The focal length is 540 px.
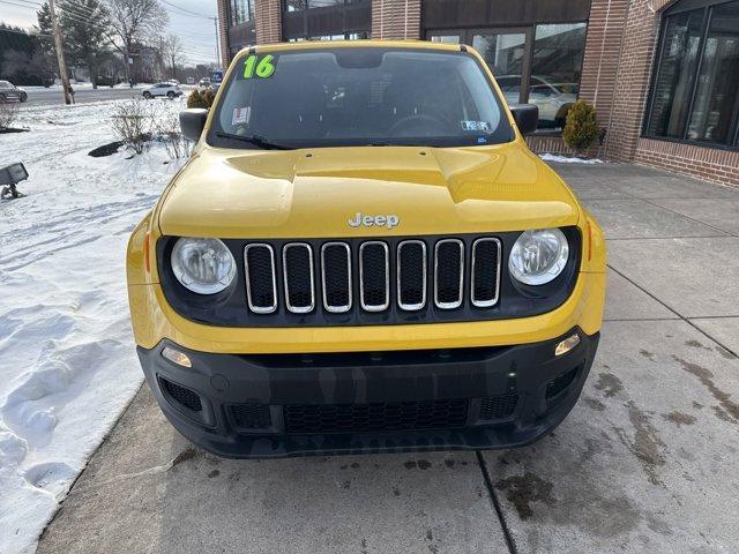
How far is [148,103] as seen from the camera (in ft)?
97.3

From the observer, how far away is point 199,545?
2.03 m

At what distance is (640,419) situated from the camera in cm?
274

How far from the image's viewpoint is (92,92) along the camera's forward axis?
51.6m

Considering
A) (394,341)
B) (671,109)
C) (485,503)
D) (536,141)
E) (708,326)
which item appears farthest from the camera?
(536,141)

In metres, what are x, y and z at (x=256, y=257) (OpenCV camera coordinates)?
(-0.39, -0.07, 1.88)

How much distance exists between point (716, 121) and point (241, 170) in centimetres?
923

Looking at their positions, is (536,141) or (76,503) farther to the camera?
(536,141)

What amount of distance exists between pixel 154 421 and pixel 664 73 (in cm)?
1061

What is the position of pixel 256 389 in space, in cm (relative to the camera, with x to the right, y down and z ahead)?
(-38, 38, 184)

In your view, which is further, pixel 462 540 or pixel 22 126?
pixel 22 126

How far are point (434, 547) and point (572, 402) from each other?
0.76 meters

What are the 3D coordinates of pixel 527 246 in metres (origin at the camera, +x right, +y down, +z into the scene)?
(0.57, -0.11, 1.97)

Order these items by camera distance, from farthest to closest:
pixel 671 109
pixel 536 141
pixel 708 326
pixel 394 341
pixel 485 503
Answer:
pixel 536 141 → pixel 671 109 → pixel 708 326 → pixel 485 503 → pixel 394 341

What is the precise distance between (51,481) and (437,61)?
9.95 ft

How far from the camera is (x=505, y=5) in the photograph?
1132cm

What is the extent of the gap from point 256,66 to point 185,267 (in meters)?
1.87

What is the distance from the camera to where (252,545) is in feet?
6.63

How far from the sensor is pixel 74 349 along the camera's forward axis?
3.29 meters

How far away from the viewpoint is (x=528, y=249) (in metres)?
1.98

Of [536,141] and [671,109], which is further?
[536,141]

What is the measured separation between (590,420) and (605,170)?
8426 millimetres

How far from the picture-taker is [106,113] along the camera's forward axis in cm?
2417
